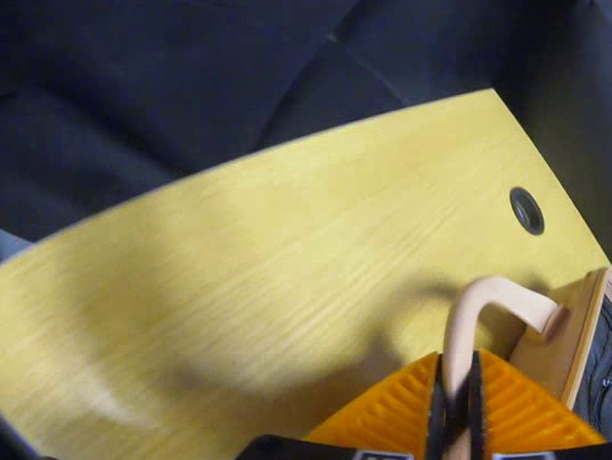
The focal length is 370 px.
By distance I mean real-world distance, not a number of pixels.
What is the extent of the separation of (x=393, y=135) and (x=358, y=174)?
0.053 m

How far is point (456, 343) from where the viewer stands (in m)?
0.121

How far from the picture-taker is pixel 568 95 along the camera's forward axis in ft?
0.996

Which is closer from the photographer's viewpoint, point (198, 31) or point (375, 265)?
point (375, 265)

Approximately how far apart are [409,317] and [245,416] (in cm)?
10.1

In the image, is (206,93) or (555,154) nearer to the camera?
(555,154)

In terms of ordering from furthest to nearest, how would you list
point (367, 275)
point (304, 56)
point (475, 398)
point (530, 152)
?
point (304, 56) > point (530, 152) > point (367, 275) > point (475, 398)

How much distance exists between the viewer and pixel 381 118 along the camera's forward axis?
0.230m

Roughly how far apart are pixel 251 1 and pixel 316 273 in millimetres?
389

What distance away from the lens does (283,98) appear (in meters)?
0.540

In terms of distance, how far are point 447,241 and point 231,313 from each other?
0.143 meters

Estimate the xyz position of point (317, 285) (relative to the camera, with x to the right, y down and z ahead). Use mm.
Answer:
(4, 28, 162)

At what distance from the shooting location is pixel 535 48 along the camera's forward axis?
307mm

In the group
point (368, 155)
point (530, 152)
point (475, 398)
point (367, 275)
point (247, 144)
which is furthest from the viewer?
point (247, 144)

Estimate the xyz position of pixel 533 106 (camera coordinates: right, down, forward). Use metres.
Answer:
(0.260, -0.171, 0.343)

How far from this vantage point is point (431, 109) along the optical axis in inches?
10.48

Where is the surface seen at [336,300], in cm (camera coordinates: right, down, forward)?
(1.2, 3.6, 16.3)

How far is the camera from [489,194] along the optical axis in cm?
25.9

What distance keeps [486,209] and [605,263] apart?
0.257m

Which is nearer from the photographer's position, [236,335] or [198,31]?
[236,335]

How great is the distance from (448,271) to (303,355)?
0.109m

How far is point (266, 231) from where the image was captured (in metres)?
0.161

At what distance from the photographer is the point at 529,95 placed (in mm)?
341
